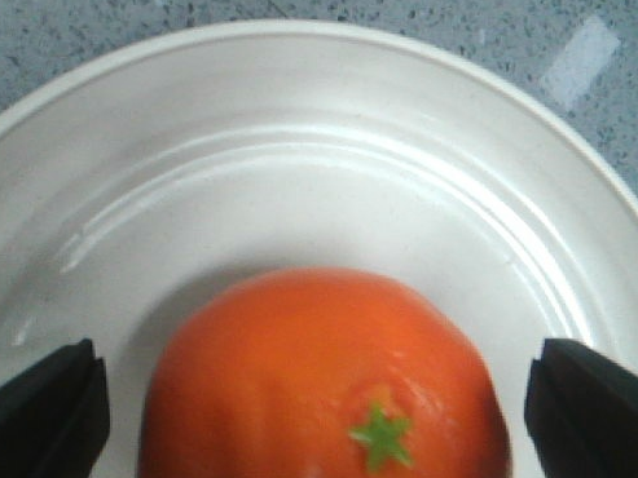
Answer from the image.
Point <347, 35> is at a depth of 0.152 m.
The 3D distance between point <7, 105> and point <360, 460> comes to 0.118 m.
Between point <400, 326> and point <440, 207>, the nearer to the camera turns out to be point <400, 326>.
The photo places point <511, 386> at a depth of 0.173 m.
Depth-wise, of point <7, 105> and point <360, 460>, the nearer is point <360, 460>.
The distance between the lens and point <5, 12> is 0.158 m.
